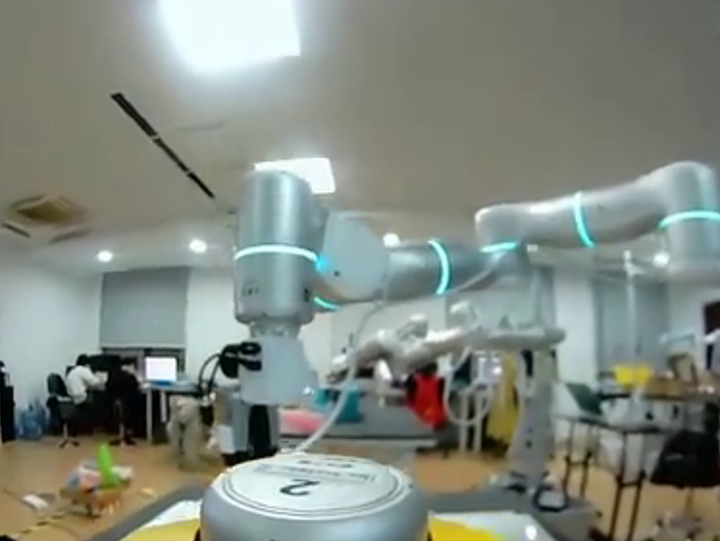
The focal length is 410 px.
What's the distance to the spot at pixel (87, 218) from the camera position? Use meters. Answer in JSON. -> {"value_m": 3.712}
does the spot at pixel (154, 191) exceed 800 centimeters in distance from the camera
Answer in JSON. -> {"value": false}
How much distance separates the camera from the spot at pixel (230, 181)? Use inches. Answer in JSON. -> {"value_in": 136.1}
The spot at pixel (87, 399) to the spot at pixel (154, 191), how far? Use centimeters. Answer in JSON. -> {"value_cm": 292.0}
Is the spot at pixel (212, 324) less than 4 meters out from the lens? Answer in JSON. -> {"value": false}
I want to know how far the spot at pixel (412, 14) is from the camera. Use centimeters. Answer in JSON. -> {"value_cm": 175.4}
